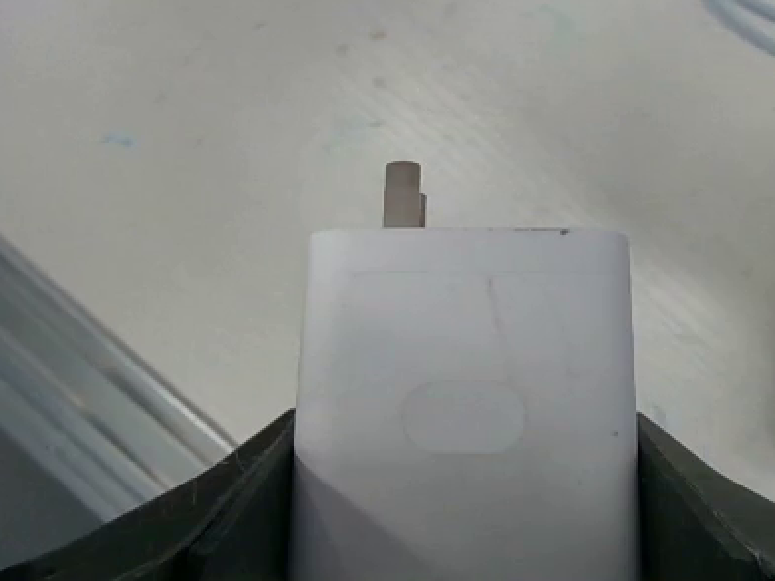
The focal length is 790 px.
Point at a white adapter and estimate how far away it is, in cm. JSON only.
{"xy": [465, 408], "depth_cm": 12.2}
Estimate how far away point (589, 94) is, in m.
0.264
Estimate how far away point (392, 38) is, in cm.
28.2
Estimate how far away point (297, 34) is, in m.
0.293
